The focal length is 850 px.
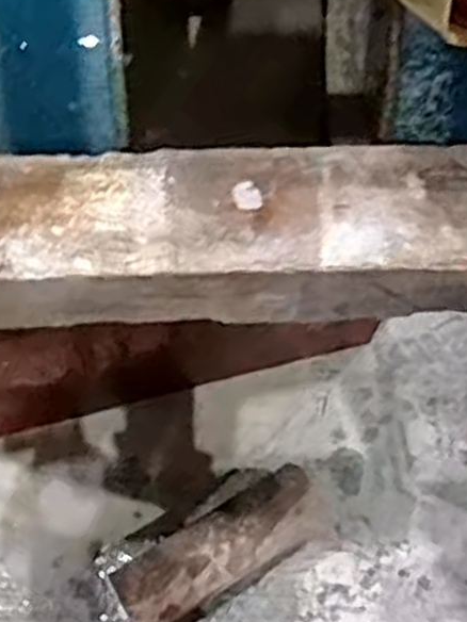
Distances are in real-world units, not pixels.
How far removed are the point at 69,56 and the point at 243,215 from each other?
0.154 metres

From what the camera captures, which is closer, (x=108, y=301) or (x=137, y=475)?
(x=108, y=301)

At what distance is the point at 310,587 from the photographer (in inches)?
42.06

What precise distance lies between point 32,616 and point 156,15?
0.942 m

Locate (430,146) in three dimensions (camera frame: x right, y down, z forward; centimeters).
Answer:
(13.6, -11.3, 59.9)

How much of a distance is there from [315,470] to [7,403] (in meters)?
0.415

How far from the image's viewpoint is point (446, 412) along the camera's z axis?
118.4 cm

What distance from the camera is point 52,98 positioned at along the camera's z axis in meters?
0.578

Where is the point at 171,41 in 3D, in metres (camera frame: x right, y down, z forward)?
(-0.103, -0.439, 1.417)

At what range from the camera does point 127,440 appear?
113.3cm

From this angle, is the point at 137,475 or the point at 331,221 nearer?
the point at 331,221

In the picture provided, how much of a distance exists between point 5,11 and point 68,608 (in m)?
0.738

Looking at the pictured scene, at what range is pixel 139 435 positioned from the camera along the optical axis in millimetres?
1135

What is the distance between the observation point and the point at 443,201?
0.586 meters

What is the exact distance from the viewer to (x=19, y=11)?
1.813 feet

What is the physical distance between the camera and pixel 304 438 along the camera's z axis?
116.0 centimetres

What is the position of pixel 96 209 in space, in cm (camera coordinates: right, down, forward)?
(-9.2, -6.7, 57.4)

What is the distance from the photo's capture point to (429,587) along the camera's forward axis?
1.075 meters

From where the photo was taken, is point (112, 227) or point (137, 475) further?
point (137, 475)

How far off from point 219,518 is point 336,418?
0.245 meters

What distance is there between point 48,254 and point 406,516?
28.42 inches
